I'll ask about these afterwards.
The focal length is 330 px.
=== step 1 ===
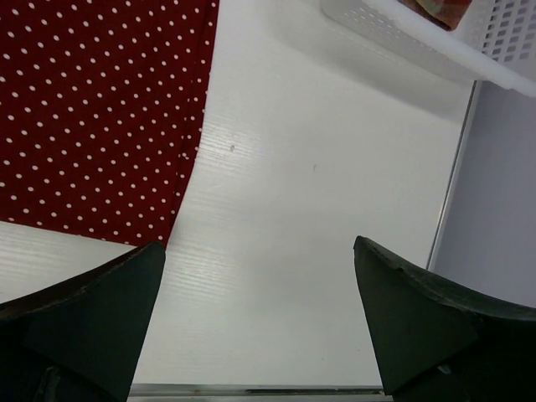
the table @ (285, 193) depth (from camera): 13 in
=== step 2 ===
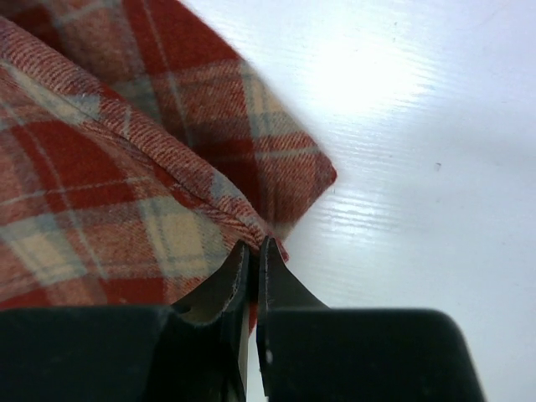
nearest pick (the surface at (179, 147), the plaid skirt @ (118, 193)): the surface at (179, 147)
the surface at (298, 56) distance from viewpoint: 7 in
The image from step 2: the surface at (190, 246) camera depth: 7 in
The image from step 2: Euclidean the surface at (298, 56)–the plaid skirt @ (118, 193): 5 in
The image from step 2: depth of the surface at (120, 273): 8 in
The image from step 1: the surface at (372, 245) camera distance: 5 in
